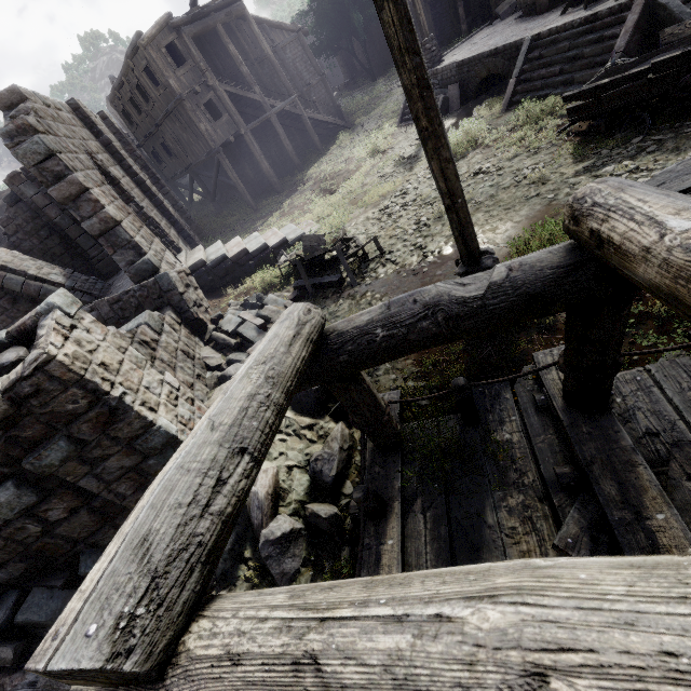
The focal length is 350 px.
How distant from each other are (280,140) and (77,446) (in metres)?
26.2

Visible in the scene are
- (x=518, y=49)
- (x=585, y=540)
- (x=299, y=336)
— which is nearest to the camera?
(x=299, y=336)

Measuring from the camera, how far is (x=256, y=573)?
4.47 m

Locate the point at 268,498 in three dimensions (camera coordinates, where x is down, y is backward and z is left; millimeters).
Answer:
(2050, -4637, 1036)

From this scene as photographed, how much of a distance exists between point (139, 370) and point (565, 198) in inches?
341

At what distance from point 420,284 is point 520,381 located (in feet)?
11.6

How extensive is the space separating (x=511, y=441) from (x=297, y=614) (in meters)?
3.83

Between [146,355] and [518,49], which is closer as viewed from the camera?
[146,355]

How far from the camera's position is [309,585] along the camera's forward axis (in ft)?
3.86

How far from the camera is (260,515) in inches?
181

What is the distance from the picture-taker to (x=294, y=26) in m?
24.3

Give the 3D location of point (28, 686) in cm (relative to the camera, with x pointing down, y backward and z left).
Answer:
(428, -434, 398)

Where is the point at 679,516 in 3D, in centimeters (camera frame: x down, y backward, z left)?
(139, -281, -272)

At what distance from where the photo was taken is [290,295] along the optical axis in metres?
9.96

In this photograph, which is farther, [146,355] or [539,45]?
[539,45]

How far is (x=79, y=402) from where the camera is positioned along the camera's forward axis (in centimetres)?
396

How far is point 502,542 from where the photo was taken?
11.4 feet

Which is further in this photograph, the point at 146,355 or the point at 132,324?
the point at 132,324

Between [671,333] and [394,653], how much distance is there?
17.6ft

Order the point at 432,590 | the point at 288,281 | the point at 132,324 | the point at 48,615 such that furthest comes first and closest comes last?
the point at 288,281, the point at 132,324, the point at 48,615, the point at 432,590

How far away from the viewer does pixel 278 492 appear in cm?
493

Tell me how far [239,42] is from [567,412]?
94.5 ft

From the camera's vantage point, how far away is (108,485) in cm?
459
